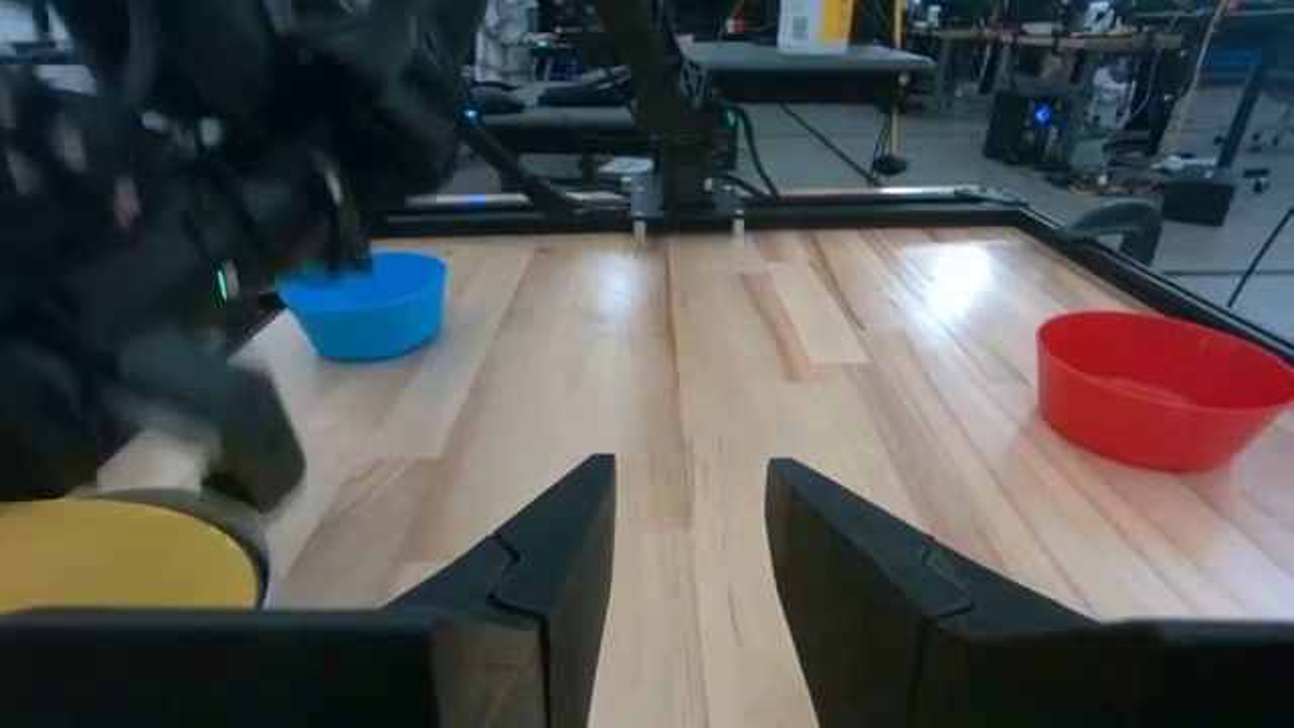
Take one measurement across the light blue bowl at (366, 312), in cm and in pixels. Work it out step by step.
Physical span ≈ 10.1 cm
Edges: (302, 326), (443, 289)
Span in pixels = √((443 - 302)² + (326 - 289)²) = 146 px
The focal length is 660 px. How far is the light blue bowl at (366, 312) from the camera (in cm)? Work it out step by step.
Depth = focal length · physical span / span in pixels = 660 · 10.1 / 146 = 45.7 cm
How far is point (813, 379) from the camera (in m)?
0.439
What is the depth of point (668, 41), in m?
0.541
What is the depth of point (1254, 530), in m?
0.308
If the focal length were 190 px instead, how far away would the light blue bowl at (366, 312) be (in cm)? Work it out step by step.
Depth = focal length · physical span / span in pixels = 190 · 10.1 / 146 = 13.1 cm
